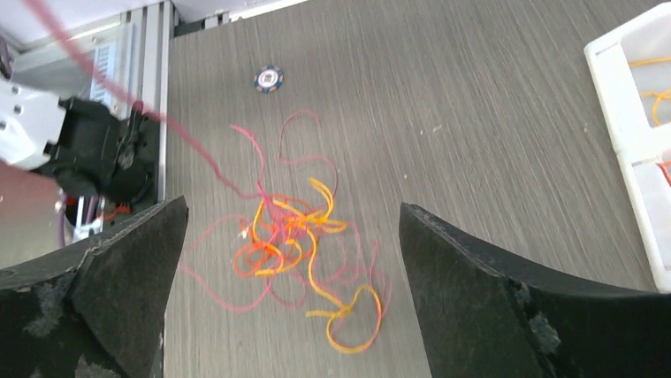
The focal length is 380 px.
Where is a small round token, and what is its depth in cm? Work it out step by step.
Pixel: (270, 79)
Endpoints: (255, 86), (283, 72)
Size in the image = sqrt((283 - 255)**2 + (86 - 72)**2) = 31 px
Real size ~ 4.2 cm
Distance from the camera = focal length * real size / size in the image = 380 * 4.2 / 31 = 51.5 cm
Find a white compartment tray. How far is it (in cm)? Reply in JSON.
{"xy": [629, 86], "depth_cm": 35.1}
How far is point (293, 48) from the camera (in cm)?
52.0
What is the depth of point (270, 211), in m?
0.437
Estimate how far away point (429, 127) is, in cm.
43.1
